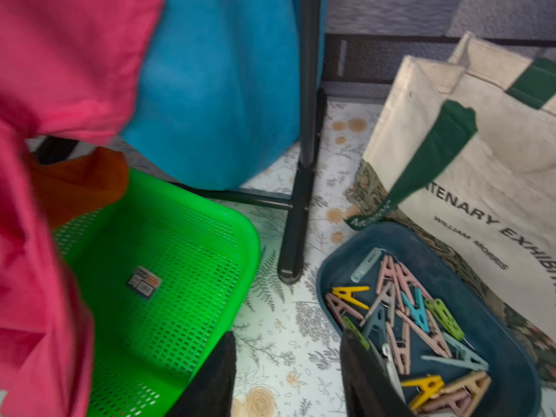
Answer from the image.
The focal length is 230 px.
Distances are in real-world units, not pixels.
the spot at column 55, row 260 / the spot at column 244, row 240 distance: 191 millimeters
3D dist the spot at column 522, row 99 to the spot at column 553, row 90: 23 millimeters
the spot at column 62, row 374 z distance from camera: 194 millimeters
